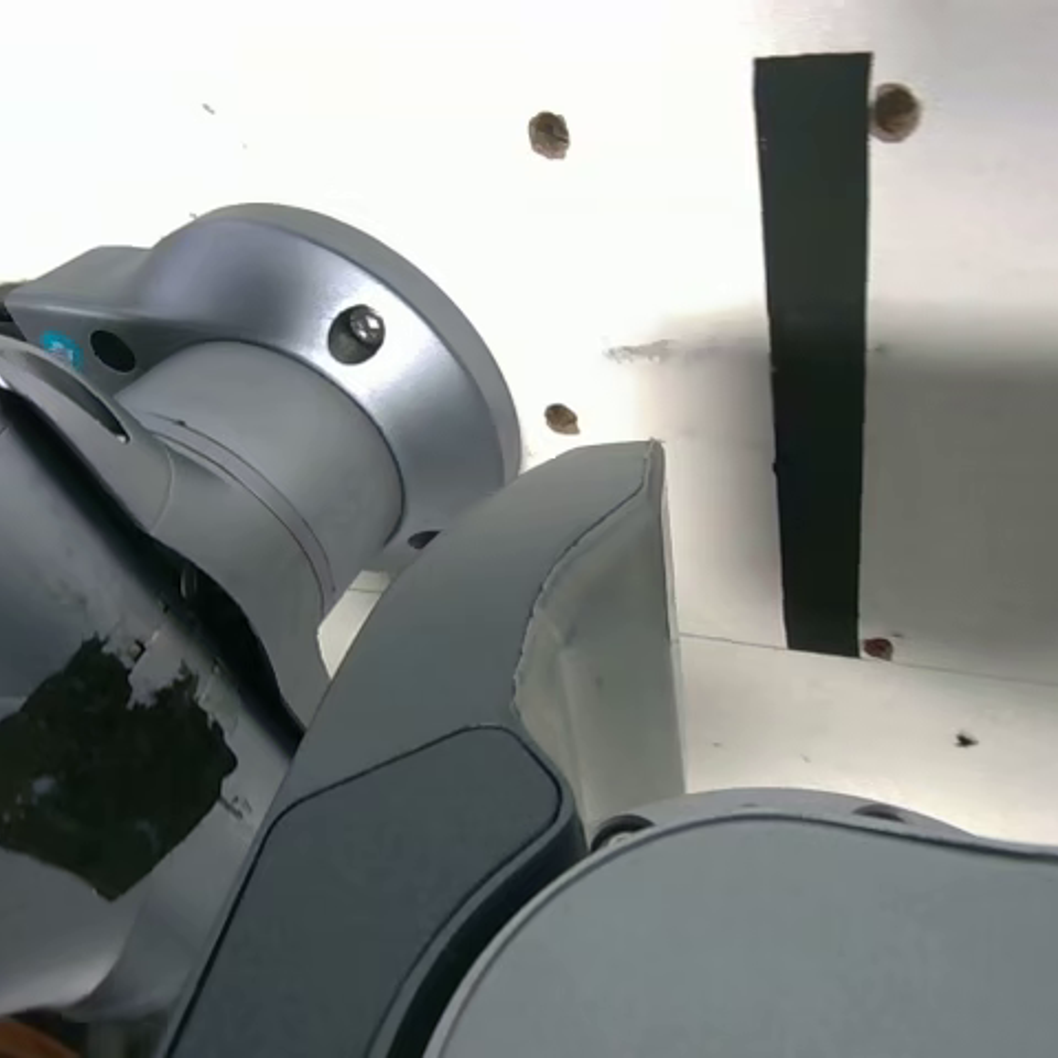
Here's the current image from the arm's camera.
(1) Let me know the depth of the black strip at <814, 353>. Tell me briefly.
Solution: The black strip at <814, 353> has a depth from the camera of 18.0 cm.
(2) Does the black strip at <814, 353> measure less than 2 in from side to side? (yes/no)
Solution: Yes.
